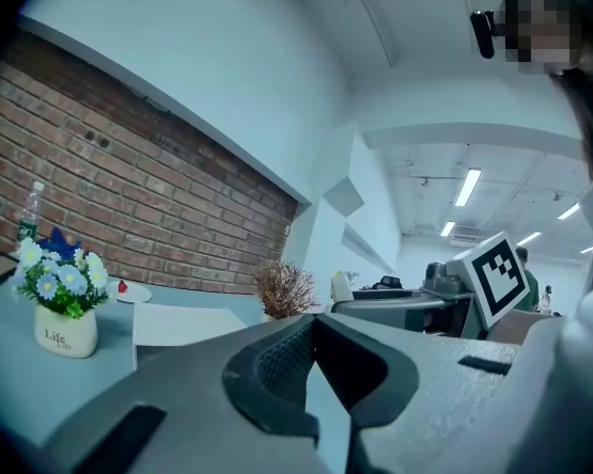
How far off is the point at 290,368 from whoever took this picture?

0.2 ft

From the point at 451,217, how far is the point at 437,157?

7.9 ft

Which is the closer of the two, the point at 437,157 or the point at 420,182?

The point at 437,157

